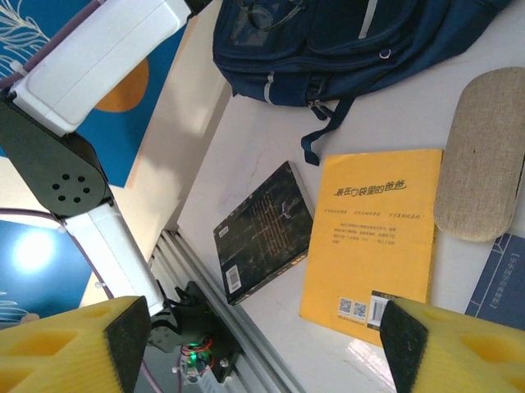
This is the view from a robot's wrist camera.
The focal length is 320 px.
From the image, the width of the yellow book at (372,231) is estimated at 14 cm.
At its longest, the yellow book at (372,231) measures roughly 21 cm.
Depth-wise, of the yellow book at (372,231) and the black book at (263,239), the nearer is the yellow book.
